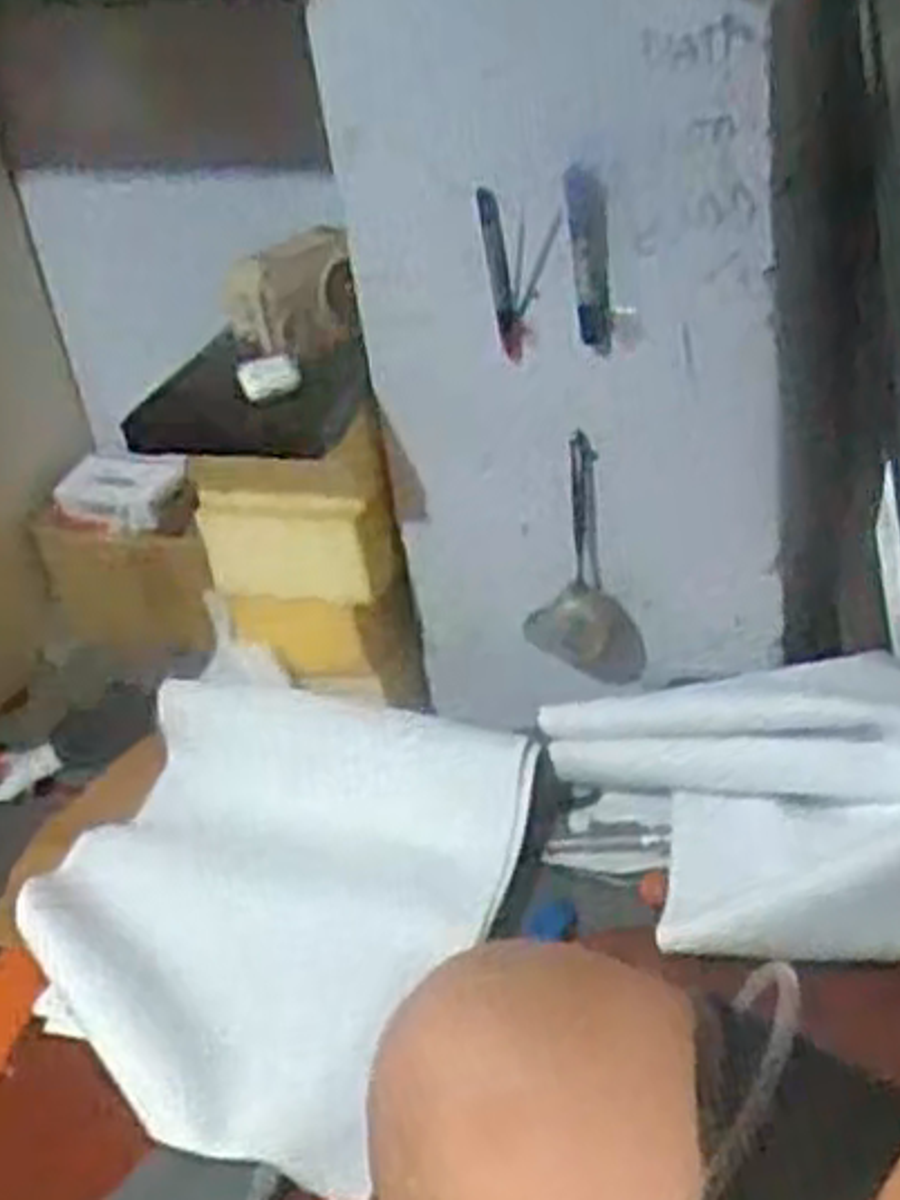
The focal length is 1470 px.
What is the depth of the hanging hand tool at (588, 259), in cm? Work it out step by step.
Edges: (584, 166), (594, 351)
Real size across the view ≈ 14.6 cm
Size in the image = sqrt((594 - 584)^2 + (351 - 166)^2) = 185 px
Distance = focal length * real size / size in the image = 1470 * 14.6 / 185 = 116.0 cm
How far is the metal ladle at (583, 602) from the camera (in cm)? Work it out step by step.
Edges: (572, 434), (634, 682)
Real size across the view ≈ 21.7 cm
Size in the image = sqrt((634 - 572)^2 + (682 - 434)^2) = 256 px
Distance = focal length * real size / size in the image = 1470 * 21.7 / 256 = 124.6 cm
